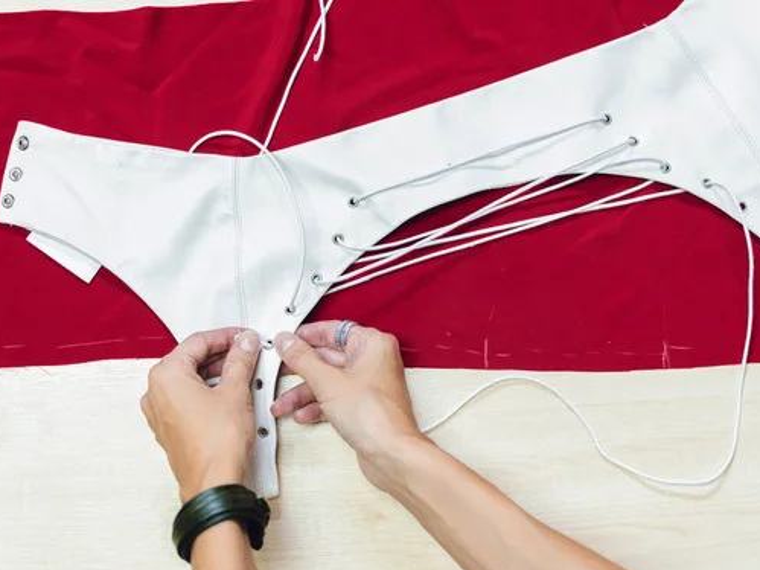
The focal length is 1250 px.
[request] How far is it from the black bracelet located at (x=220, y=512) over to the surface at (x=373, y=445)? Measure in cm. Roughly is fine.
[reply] 13 cm
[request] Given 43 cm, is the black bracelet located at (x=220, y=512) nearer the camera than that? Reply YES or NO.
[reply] NO
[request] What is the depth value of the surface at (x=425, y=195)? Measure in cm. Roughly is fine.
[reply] 108 cm
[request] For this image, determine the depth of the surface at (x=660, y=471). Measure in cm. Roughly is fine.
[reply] 107 cm
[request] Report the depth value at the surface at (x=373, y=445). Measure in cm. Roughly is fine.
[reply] 99 cm
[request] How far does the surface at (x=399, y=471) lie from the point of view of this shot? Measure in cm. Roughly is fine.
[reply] 98 cm
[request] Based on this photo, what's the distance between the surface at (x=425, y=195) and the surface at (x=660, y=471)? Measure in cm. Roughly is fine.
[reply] 31 cm
